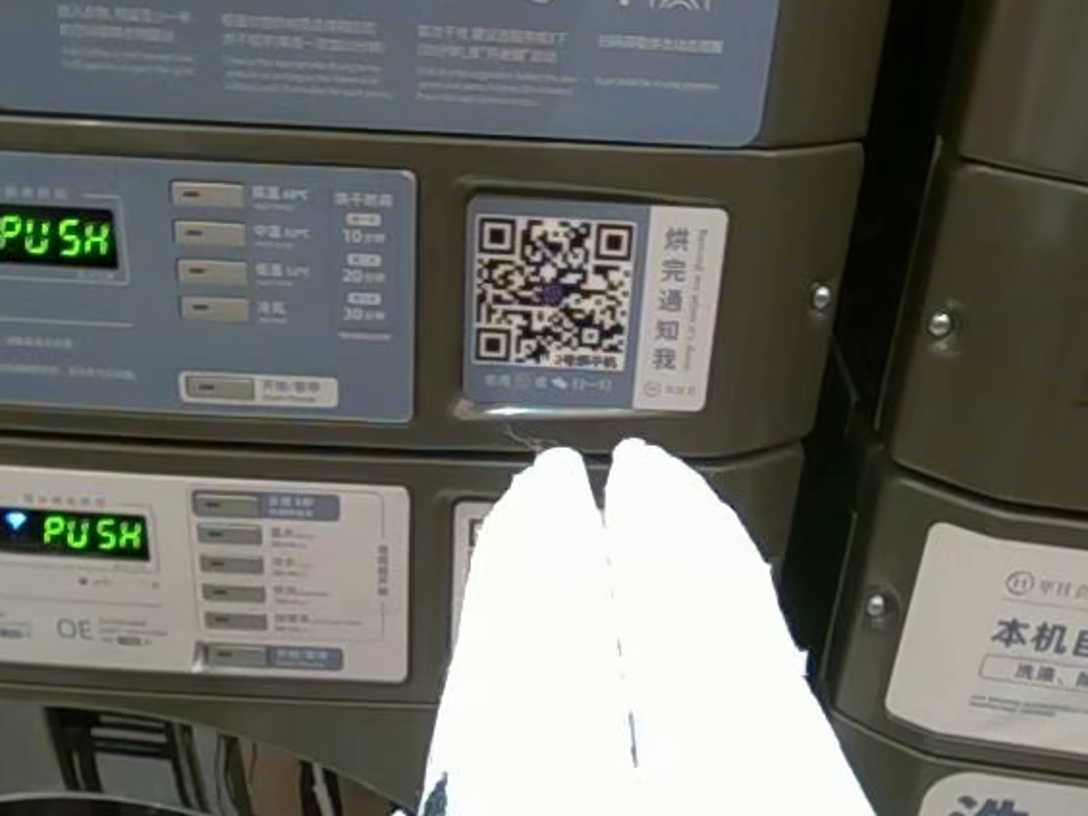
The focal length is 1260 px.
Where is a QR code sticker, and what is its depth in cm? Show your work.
Position in the image: (556, 263)
Edge pixels: (473, 287), (633, 297)
Size in the image = sqrt((633 - 473)^2 + (297 - 287)^2) = 160 px
Physical size ≈ 6.3 cm
Depth = focal length * physical size / size in the image = 1260 * 6.3 / 160 = 49.6 cm
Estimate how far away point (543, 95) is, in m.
0.452
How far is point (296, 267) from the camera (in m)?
0.484
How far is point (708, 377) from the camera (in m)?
0.510
